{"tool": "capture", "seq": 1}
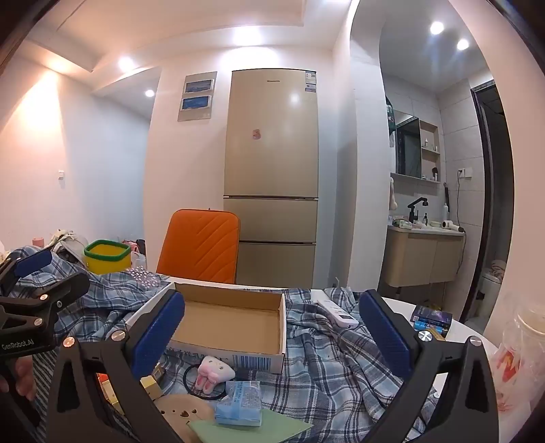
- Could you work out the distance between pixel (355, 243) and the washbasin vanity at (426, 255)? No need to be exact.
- around 0.6 m
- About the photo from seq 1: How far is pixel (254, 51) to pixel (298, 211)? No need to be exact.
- around 1.6 m
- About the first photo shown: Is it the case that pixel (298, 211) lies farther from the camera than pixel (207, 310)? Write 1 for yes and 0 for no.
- 1
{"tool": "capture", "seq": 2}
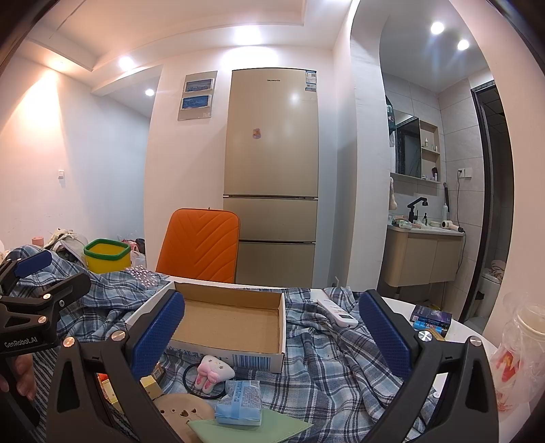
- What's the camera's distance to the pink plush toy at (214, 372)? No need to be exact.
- around 0.2 m
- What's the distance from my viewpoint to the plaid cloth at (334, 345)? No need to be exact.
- around 0.3 m
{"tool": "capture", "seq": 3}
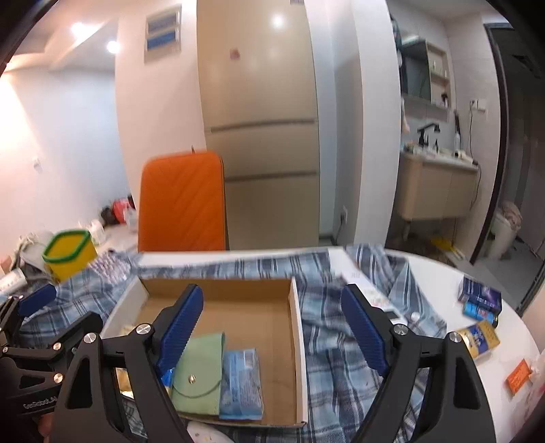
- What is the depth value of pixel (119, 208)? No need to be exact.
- around 2.2 m
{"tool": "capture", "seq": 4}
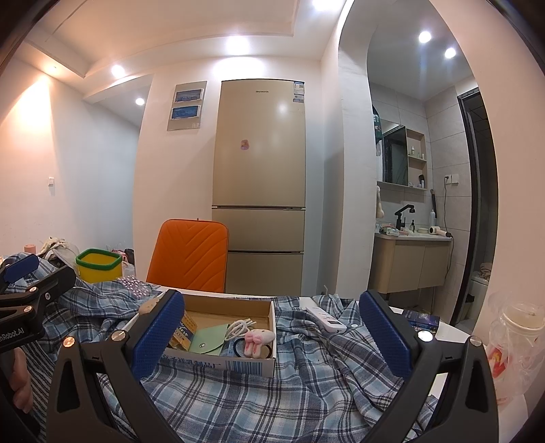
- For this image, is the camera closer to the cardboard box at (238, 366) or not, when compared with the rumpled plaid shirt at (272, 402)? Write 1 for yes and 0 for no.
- 0
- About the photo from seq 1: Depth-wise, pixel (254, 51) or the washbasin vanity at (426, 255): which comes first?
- the washbasin vanity at (426, 255)
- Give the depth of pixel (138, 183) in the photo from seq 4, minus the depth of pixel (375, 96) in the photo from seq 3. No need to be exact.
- 0.8 m
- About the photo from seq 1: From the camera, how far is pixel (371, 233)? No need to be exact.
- around 1.2 m
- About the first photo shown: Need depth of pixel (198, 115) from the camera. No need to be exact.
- around 1.5 m
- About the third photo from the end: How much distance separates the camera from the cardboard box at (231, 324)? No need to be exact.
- around 0.3 m
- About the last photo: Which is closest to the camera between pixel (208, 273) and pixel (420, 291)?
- pixel (208, 273)
